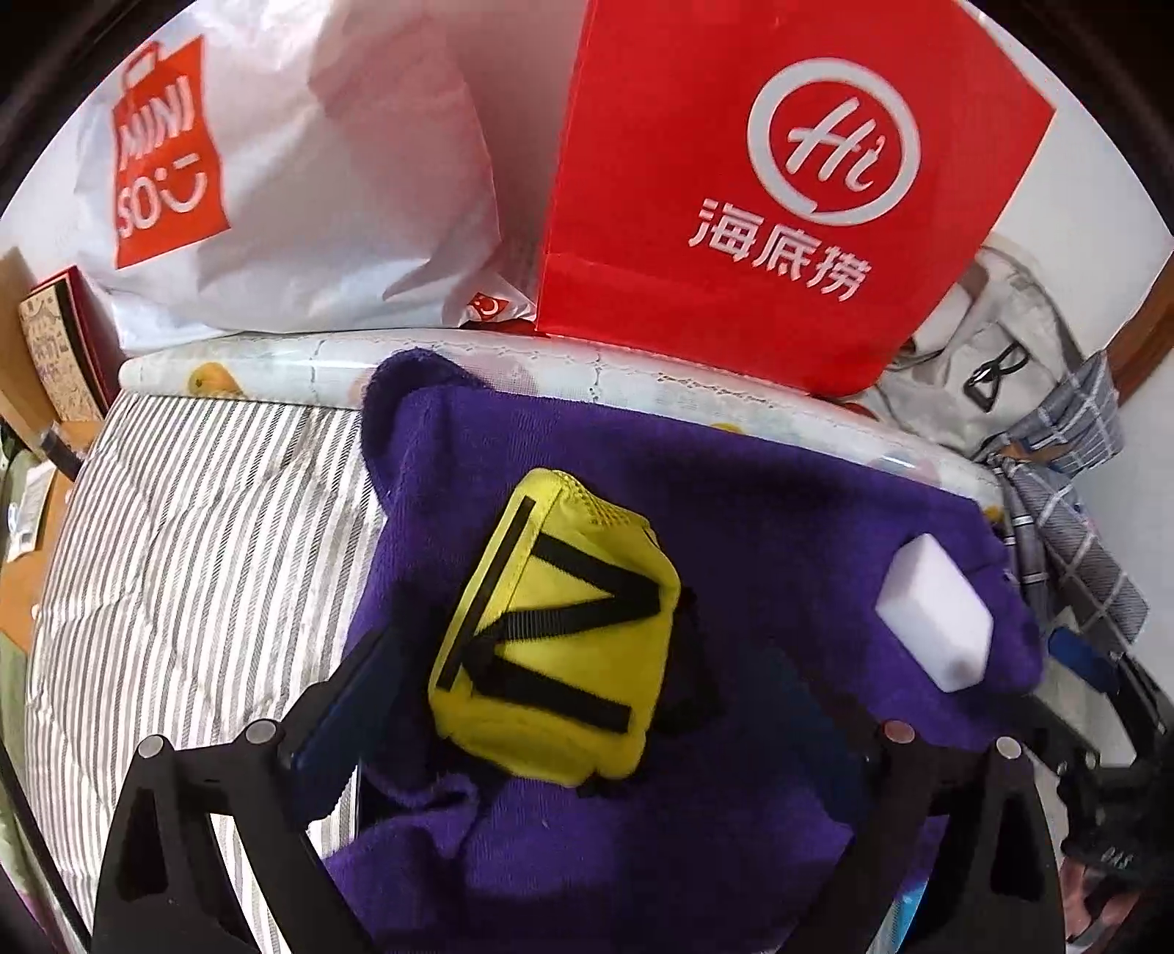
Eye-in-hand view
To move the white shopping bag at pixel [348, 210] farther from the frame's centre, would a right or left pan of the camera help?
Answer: right
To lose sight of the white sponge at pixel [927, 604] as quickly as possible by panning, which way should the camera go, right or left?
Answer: left
